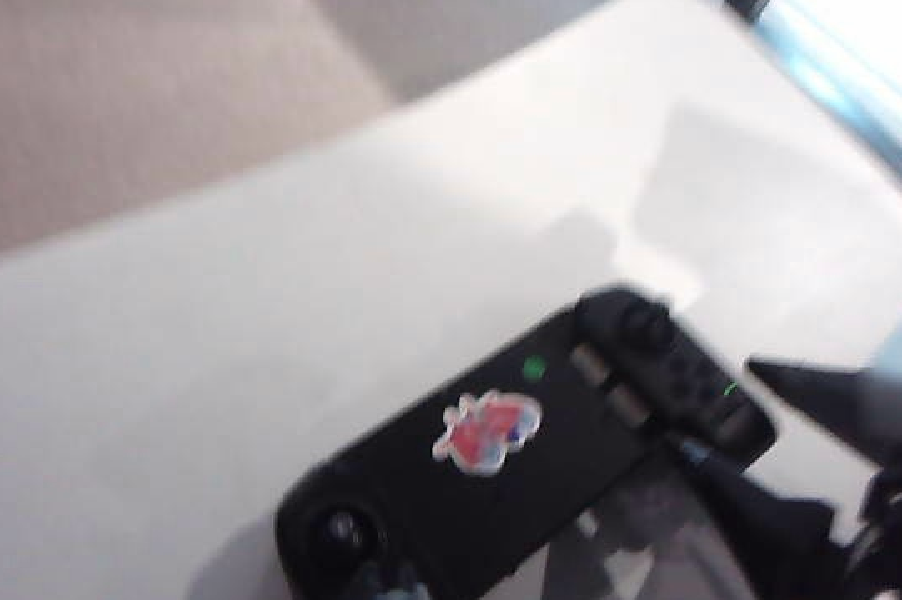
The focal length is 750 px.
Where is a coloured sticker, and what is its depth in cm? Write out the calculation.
Pixel: (489, 429)
Opposite edges: (474, 475), (500, 392)
Size in pixels = √((500 - 474)² + (475 - 392)²) = 87 px
Actual size ≈ 3.9 cm
Distance from the camera = focal length · actual size / size in pixels = 750 · 3.9 / 87 = 33.6 cm
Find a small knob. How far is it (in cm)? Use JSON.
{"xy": [347, 525], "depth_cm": 28.9}
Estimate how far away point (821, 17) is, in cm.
140.9
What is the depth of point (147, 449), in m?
0.323
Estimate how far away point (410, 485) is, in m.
0.310
